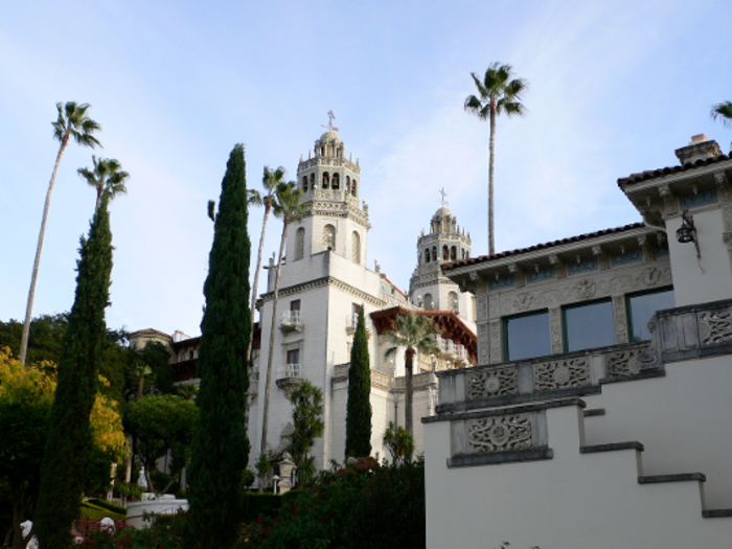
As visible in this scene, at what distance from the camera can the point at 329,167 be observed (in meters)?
57.9

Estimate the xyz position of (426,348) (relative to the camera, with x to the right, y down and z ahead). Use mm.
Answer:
(3776, 4663, 46250)

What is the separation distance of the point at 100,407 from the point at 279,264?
2257 cm

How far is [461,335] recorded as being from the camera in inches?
2330

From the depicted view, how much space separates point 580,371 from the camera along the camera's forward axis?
487 inches

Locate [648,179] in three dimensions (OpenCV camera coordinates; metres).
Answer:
(5.95, -2.00, 15.49)

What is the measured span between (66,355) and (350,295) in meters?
31.7

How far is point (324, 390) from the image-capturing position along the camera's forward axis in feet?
161

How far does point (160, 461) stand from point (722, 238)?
5798 centimetres

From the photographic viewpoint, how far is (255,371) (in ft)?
184

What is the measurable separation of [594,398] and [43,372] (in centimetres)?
2217

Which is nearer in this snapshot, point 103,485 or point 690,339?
point 690,339

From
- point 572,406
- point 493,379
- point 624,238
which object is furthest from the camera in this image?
point 624,238

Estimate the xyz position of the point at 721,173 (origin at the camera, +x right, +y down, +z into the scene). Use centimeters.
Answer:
(716, -205, 1485)

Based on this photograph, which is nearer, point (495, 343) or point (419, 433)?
point (495, 343)

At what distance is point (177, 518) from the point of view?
801 inches

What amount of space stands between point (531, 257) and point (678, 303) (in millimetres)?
4394

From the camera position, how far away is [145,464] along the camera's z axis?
49594mm

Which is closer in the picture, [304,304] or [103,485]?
[103,485]

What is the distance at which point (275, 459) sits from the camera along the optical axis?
48750 mm

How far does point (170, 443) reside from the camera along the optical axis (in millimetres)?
49906

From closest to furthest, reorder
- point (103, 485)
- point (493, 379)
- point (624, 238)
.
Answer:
point (493, 379), point (624, 238), point (103, 485)

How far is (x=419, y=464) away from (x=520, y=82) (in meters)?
26.3
